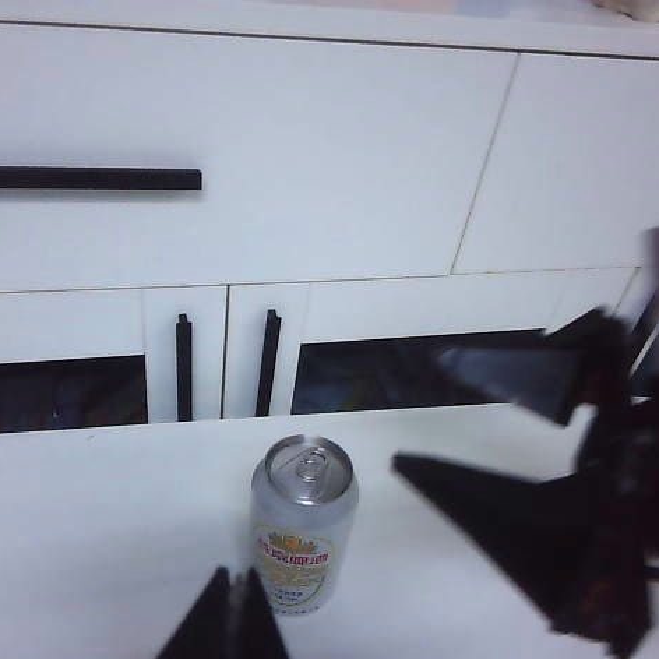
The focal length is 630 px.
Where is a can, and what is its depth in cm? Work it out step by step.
Position in the image: (303, 522)
Edge pixels: (250, 524), (350, 527)
Apparent size = sqrt((350 - 250)**2 + (527 - 524)**2) = 100 px
Physical size ~ 6.1 cm
Distance from the camera = focal length * physical size / apparent size = 630 * 6.1 / 100 = 38.4 cm
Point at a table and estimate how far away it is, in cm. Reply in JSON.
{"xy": [50, 531], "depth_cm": 45.8}
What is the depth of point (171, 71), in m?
0.41
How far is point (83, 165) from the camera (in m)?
0.44
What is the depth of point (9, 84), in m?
0.40
